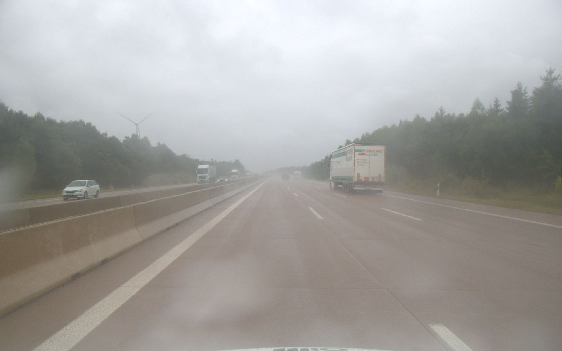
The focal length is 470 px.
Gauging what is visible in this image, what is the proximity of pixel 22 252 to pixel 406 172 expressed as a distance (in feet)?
111

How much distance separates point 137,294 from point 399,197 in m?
32.9

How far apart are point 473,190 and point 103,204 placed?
131 feet

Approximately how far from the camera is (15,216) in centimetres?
959

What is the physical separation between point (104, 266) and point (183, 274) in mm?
1579

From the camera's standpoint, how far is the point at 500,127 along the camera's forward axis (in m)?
50.2

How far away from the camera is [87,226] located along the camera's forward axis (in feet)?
25.6

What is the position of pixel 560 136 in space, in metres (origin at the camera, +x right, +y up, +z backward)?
(28.72, 3.63, -49.43)

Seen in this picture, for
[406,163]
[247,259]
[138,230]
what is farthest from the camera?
[406,163]

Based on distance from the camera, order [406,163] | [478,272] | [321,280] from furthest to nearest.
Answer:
[406,163], [478,272], [321,280]

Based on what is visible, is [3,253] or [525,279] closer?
[3,253]

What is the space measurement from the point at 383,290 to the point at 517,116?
5467 cm

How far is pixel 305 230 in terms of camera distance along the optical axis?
41.9 ft

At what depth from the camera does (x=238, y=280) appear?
22.4ft

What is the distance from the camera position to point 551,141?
50354mm

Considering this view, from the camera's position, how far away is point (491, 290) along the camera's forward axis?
21.0 feet

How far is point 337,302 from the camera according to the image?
5753mm

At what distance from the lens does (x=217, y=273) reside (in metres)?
7.35

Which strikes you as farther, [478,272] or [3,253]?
[478,272]

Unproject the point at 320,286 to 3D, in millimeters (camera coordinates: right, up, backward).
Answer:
(471, -1487, -6467)

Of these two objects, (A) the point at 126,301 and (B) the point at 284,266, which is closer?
(A) the point at 126,301

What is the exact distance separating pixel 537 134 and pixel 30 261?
2038 inches

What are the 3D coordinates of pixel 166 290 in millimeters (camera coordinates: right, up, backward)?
(-1557, -1479, -6194)
